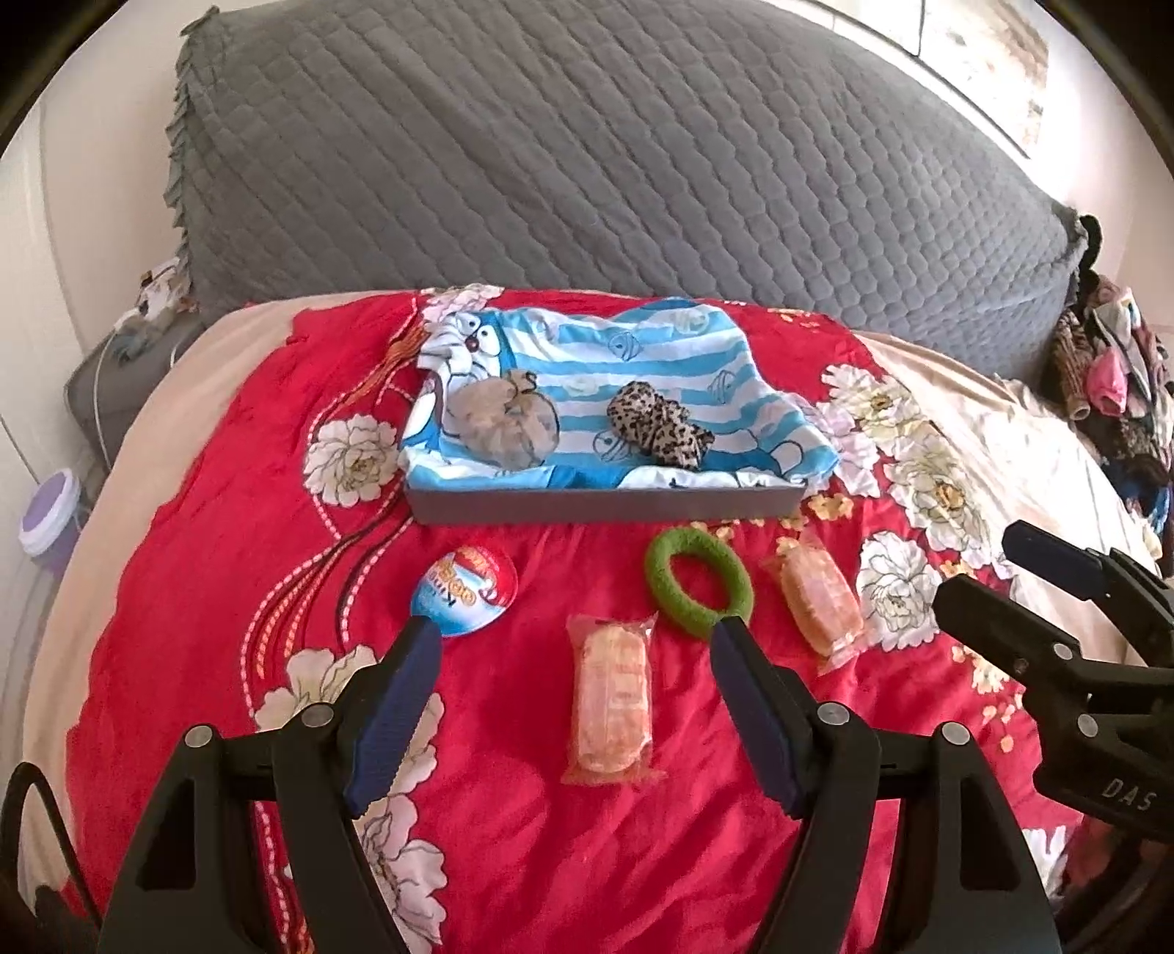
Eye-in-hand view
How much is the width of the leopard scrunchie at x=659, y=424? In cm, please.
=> About 5.0 cm.
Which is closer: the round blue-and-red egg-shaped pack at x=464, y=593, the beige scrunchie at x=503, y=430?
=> It's the round blue-and-red egg-shaped pack.
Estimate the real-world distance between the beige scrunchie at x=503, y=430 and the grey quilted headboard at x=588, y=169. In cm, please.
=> Best guess: 45.0 cm.
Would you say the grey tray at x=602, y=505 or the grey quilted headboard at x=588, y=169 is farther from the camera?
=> The grey quilted headboard is the more distant one.
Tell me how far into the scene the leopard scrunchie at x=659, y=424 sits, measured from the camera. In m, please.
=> That's 0.345 m.
